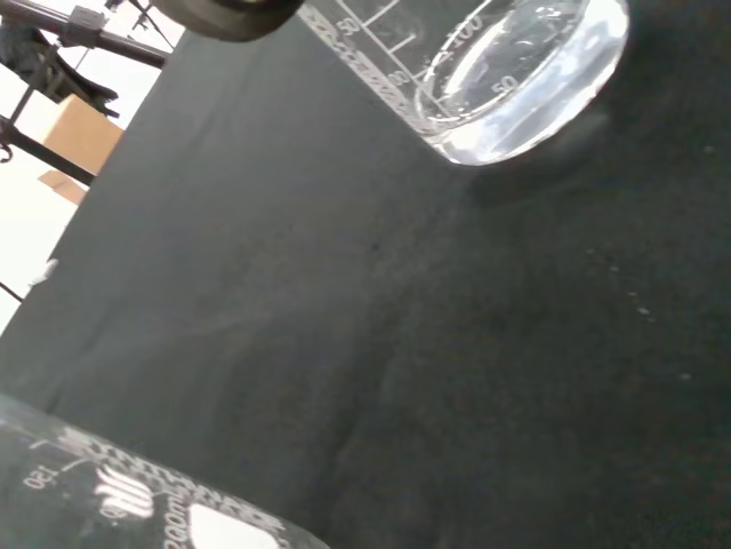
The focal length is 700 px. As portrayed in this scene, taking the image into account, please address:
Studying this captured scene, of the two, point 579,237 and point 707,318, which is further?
point 579,237

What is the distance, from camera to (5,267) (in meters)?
1.691

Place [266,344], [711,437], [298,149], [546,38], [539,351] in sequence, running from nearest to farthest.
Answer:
1. [711,437]
2. [539,351]
3. [546,38]
4. [266,344]
5. [298,149]

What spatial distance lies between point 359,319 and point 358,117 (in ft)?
0.371

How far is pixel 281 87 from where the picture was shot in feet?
1.269

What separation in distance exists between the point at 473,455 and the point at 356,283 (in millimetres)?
85

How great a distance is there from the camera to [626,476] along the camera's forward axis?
121mm

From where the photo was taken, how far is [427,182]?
221 millimetres

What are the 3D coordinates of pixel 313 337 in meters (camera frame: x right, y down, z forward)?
(-0.018, 0.020, 0.221)

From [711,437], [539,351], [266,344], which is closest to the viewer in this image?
[711,437]

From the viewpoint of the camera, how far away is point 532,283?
163 millimetres

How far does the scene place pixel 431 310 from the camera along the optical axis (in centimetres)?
18.5

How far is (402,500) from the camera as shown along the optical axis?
0.512 ft

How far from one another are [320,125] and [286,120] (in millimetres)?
43

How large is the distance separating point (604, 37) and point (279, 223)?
0.496 ft

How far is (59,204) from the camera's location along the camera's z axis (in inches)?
66.98

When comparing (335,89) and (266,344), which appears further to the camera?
(335,89)

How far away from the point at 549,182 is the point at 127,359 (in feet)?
0.766

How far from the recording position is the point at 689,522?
11.0cm

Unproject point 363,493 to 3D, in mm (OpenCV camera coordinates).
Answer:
(-1, 52, 166)

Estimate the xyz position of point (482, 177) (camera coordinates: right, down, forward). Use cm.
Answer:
(3.3, -2.8, 20.0)

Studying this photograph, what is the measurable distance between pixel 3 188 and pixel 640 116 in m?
1.768

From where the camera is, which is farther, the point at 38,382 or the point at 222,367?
the point at 38,382
